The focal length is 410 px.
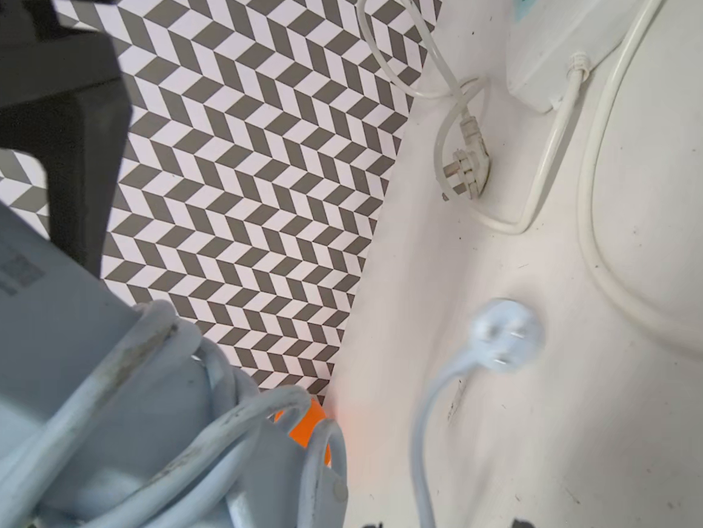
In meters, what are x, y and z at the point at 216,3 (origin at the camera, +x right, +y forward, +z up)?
(-0.129, 0.453, 0.241)

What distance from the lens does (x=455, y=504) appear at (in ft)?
0.76

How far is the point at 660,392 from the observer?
13.7 cm

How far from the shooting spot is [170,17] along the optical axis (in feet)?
1.48

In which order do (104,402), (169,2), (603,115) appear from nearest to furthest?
(104,402), (603,115), (169,2)

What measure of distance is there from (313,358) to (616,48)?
490 mm

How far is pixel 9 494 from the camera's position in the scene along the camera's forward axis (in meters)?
0.10

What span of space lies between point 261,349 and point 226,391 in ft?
1.48

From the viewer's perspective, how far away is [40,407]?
10.2 cm

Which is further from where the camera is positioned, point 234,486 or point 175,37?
point 175,37

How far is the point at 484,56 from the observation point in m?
0.34

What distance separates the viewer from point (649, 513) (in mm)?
130

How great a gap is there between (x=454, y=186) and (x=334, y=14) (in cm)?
27.4

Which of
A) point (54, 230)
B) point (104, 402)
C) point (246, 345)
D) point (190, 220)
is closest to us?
point (104, 402)

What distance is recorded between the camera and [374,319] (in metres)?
0.45

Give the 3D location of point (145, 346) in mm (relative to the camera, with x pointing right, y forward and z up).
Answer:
(-51, 111, -20)

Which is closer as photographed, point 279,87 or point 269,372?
point 279,87

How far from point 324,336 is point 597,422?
0.45 meters

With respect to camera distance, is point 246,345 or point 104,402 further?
point 246,345

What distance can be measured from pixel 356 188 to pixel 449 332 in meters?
0.29

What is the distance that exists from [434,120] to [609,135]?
24.5cm

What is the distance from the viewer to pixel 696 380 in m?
0.13

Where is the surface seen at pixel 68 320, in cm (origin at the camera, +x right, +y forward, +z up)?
(-7.0, 11.5, -1.4)
